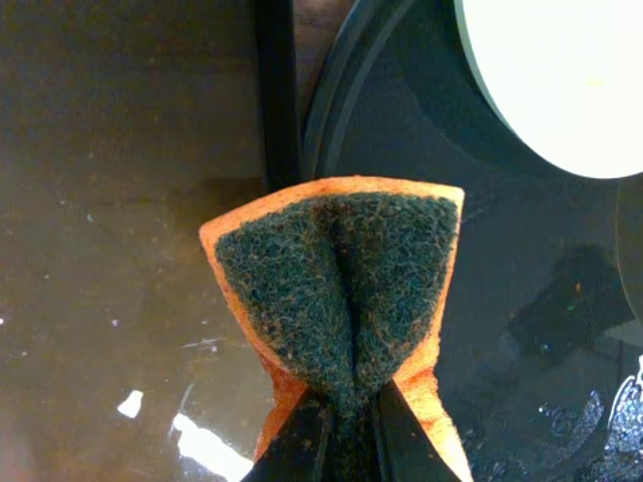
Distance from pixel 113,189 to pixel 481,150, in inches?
6.3
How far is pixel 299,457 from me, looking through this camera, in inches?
2.5
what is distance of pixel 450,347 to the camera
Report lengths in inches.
8.2
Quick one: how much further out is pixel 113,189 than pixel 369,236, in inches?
3.1
